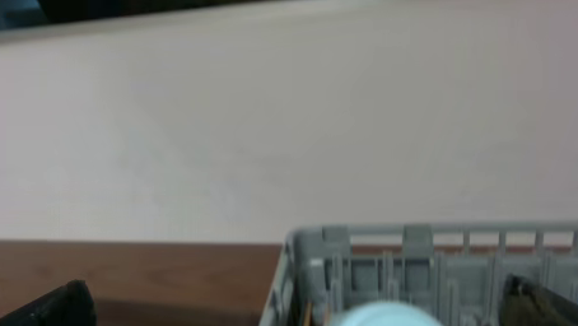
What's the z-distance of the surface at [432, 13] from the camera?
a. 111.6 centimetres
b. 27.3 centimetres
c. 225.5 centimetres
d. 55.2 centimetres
d
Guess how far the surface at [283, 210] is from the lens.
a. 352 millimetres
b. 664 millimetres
b
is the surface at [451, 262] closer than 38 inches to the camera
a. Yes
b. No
a
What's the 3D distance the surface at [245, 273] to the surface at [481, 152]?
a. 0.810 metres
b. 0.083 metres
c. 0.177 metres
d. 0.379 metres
d
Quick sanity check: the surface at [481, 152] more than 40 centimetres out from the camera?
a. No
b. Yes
b
